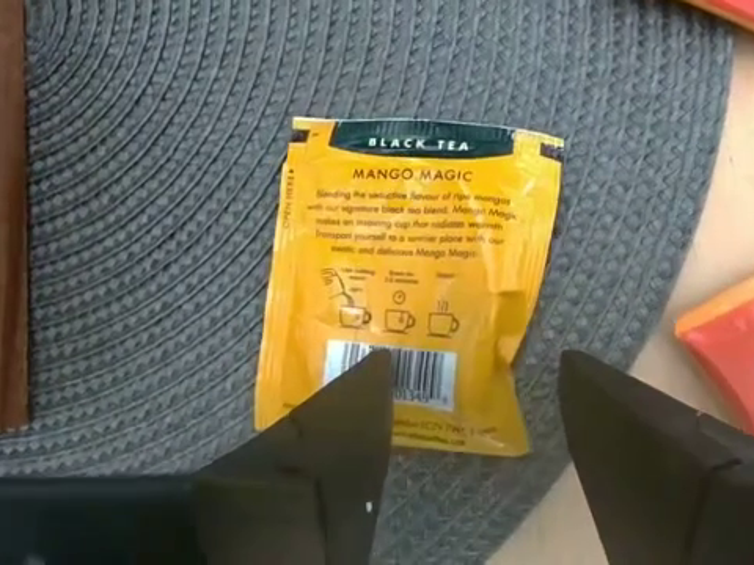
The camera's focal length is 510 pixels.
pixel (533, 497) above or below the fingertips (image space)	below
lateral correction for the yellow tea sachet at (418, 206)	left 14 mm
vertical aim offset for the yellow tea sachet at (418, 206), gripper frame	up 33 mm
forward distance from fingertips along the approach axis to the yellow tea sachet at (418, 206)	14 mm
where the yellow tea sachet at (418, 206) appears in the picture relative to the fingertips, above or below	above
